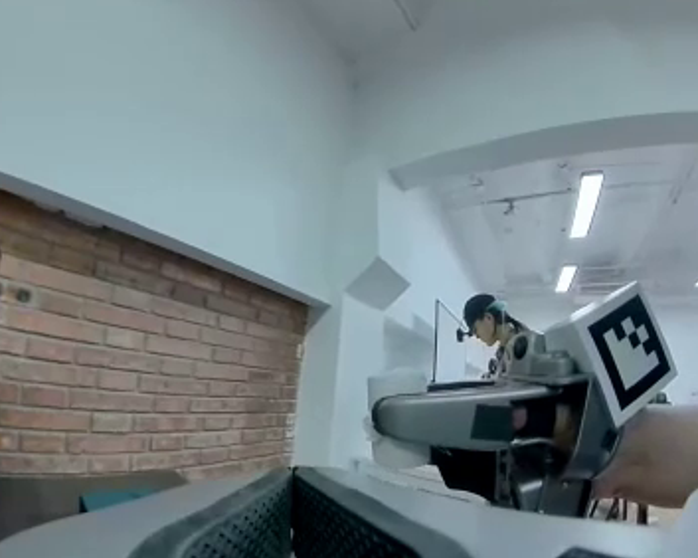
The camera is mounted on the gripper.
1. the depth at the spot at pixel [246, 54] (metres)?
The spot at pixel [246, 54] has a depth from the camera of 1.060 m.
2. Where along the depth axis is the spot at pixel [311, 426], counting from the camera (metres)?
The range from the camera to the spot at pixel [311, 426] is 1.166 m.
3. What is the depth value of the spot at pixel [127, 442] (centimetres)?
Along the camera's viewing axis, the spot at pixel [127, 442] is 59.7 cm out.
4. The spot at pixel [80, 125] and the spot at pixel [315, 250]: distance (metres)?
The estimated distance from the spot at pixel [315, 250] to the spot at pixel [80, 125] is 0.931 m.
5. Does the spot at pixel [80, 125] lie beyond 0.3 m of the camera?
yes
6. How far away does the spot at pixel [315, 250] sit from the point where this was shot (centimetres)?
Looking through the camera, the spot at pixel [315, 250] is about 126.4 cm away.
